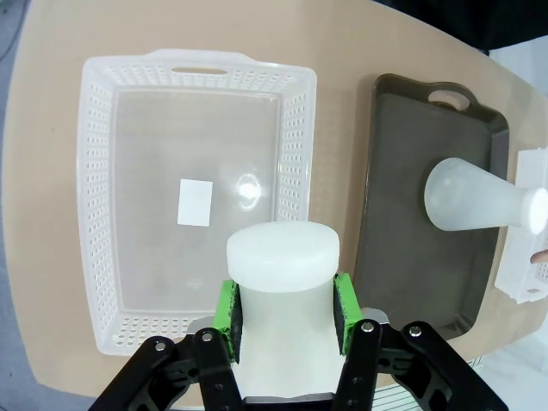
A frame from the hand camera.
Seen from the camera, the point at 480,384 lies at a depth of 0.069 meters.
The depth of the basket @ 102,170 is 0.295 meters.
Looking through the camera, the point at 44,209 is about 0.296 meters away.
Comparing how far the point at 144,129 and the point at 463,109 are from the camera, the nearer is the point at 144,129.
Between the point at 463,389 and the point at 315,273, the one lying at greater depth is the point at 315,273.
The camera sees the point at 252,84 at a depth of 0.307 meters.
